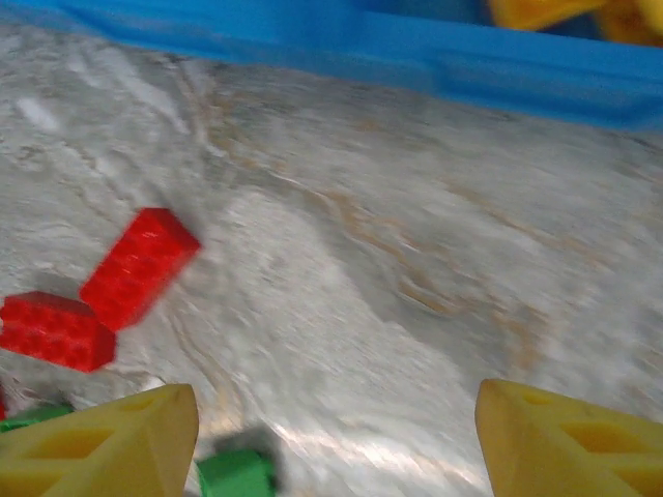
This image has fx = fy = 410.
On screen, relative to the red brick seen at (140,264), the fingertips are lower.
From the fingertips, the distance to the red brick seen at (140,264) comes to 15cm.
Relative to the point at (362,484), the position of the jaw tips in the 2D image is higher.
